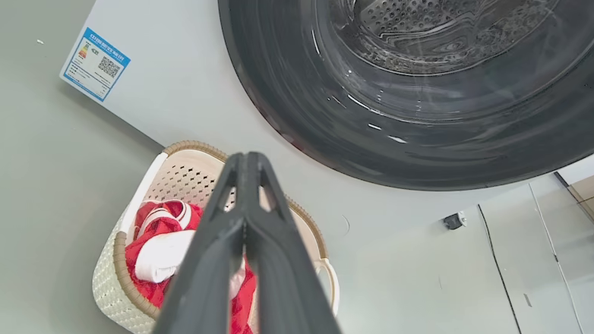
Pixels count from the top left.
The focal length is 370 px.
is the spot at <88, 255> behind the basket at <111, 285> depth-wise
Yes.

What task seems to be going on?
Handling laundry

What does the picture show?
A dark gripper reaches toward a pale basket of red and white fabric items beside a white front-loading machine with a round dark door.

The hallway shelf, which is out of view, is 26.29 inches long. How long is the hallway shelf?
26.29 inches

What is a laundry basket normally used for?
It is used to hold and carry clothes before or after washing.

